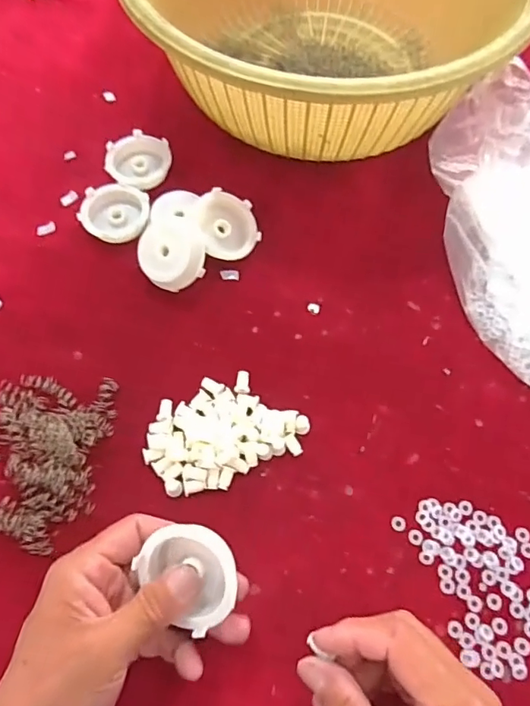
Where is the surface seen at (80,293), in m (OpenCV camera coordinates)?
(-0.157, -0.051, 0.428)

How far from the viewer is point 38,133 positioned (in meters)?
0.498

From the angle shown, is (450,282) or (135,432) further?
(450,282)

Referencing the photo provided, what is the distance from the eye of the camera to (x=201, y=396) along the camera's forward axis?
37.9cm

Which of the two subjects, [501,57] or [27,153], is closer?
[501,57]

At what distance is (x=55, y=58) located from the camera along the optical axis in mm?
540

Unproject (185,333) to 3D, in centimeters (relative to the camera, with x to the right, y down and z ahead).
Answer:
(-6.4, -1.6, 40.9)

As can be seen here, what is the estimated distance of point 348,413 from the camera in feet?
1.248

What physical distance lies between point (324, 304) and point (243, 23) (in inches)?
14.05

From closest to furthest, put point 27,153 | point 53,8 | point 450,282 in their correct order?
point 450,282
point 27,153
point 53,8

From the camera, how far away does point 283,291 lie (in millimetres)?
426

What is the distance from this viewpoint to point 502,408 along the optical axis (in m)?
0.384

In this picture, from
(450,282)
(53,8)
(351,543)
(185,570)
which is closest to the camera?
(185,570)

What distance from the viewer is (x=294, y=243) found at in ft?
1.452

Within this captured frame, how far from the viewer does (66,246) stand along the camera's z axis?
444mm

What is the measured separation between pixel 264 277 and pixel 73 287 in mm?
164

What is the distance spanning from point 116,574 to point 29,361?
192 mm

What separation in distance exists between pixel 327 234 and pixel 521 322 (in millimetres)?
175

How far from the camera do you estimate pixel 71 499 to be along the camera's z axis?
0.342 meters

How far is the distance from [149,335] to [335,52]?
36.3 cm

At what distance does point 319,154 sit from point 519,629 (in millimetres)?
391

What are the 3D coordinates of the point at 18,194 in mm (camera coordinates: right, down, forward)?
(-228, -146, 466)
